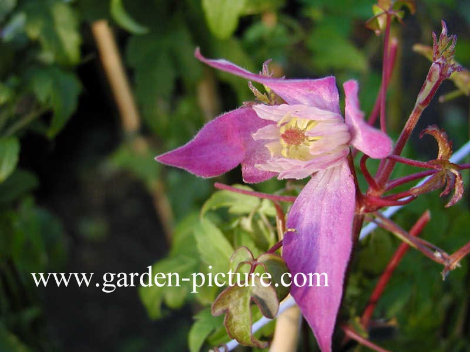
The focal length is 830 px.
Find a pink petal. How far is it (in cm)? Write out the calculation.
Position in the image: (287, 87)
Endpoints: (194, 54), (339, 100)
Size in the image = sqrt((339 - 194)^2 + (100 - 54)^2) = 152 px
Physical size: about 3.7 cm
Depth = focal length * physical size / size in the image = 830 * 3.7 / 152 = 20.2 cm
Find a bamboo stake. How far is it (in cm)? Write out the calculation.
Position in the image: (128, 111)
Endpoints: (97, 21), (169, 241)
Size in the image = sqrt((169 - 97)^2 + (241 - 21)^2) = 231 px
Physical size: about 11.7 cm
Depth = focal length * physical size / size in the image = 830 * 11.7 / 231 = 42.0 cm
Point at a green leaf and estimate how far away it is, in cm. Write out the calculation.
Position in the image: (55, 93)
Endpoints: (46, 67), (64, 124)
Size in the image = sqrt((64 - 46)^2 + (124 - 67)^2) = 60 px
Physical size: about 2.4 cm
Depth = focal length * physical size / size in the image = 830 * 2.4 / 60 = 33.2 cm
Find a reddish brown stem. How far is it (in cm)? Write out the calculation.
Position in the image: (391, 268)
Endpoints: (361, 321), (426, 210)
Size in the image = sqrt((426 - 361)^2 + (321 - 210)^2) = 129 px
Physical size: about 4.0 cm
Depth = focal length * physical size / size in the image = 830 * 4.0 / 129 = 25.7 cm
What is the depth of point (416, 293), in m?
0.285
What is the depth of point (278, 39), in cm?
40.1
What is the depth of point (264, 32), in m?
0.402
